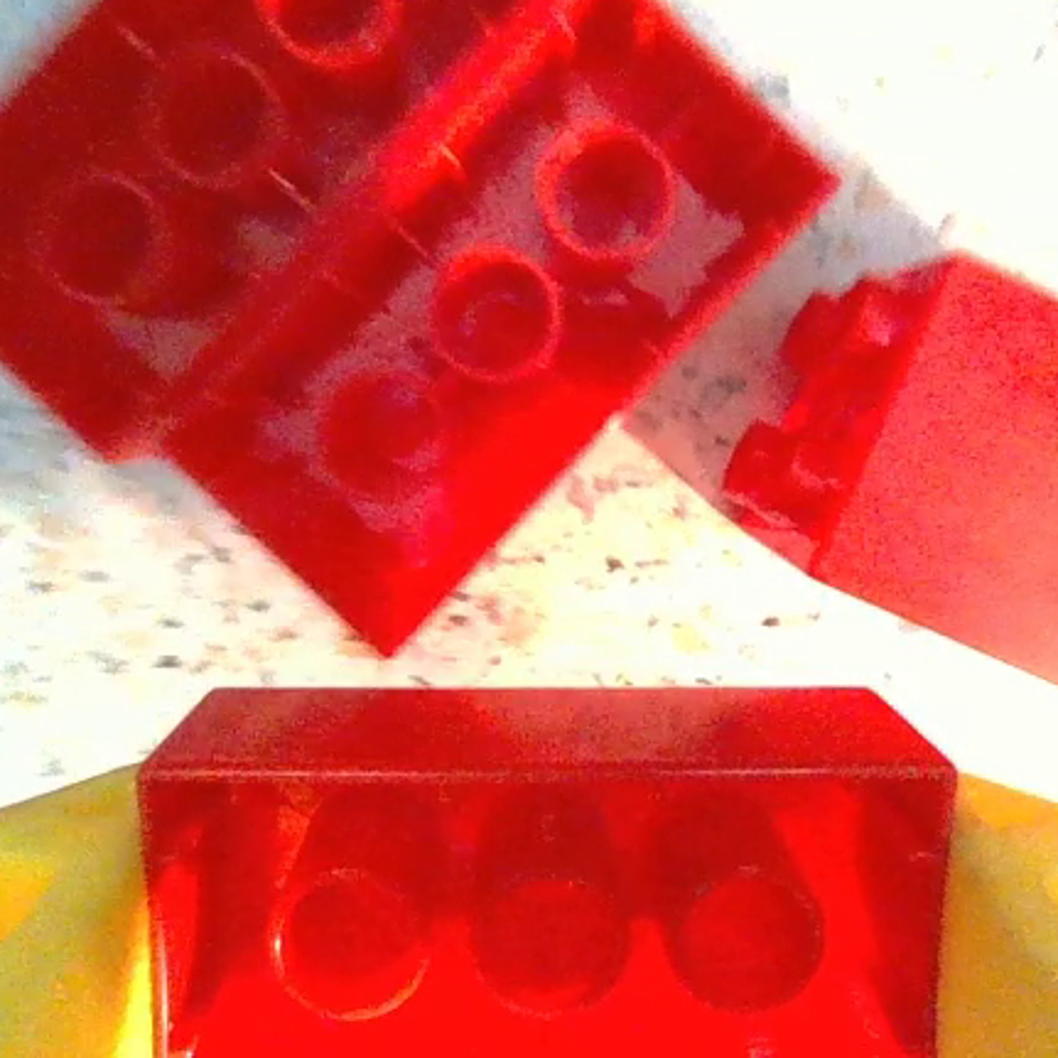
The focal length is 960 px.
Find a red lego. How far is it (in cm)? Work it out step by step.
Pixel: (396, 872)
Edges: (148, 873), (943, 873)
Size in pixels = 943 − 148 = 795 px
Physical size ≈ 5.7 cm
Distance from the camera = focal length × physical size ÷ size in pixels = 960 × 5.7 ÷ 795 = 6.9 cm
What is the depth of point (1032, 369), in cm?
8.3
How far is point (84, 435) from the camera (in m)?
0.09
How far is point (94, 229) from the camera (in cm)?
9.4
